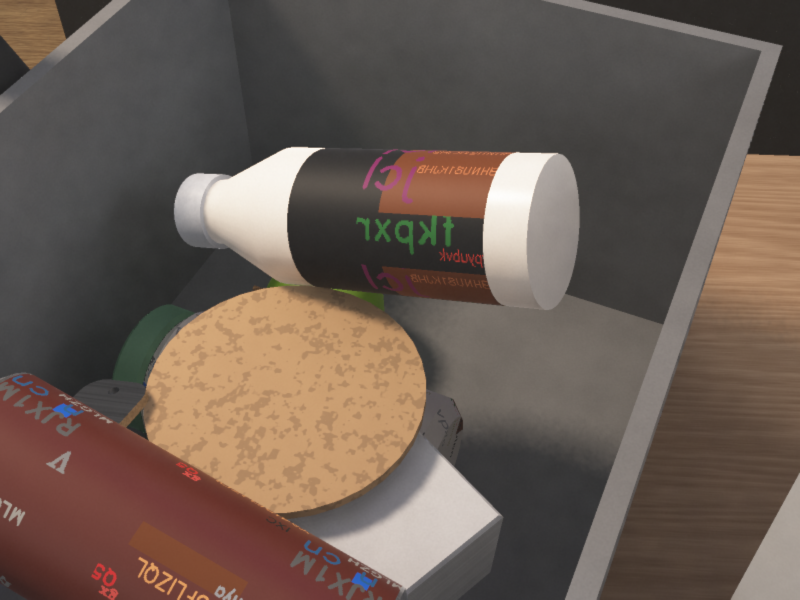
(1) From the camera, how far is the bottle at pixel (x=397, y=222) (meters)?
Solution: 0.336 m.
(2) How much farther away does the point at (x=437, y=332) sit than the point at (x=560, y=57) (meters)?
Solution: 0.083 m.
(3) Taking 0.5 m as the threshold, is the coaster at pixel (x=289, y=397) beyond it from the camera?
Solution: No.
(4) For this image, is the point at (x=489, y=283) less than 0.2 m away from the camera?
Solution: No.
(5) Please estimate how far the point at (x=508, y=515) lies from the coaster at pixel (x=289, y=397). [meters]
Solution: 0.143 m.
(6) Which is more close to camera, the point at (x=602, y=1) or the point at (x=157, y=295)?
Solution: The point at (x=157, y=295).
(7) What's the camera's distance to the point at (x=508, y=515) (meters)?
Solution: 0.440 m.
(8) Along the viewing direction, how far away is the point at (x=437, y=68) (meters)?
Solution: 0.460 m.
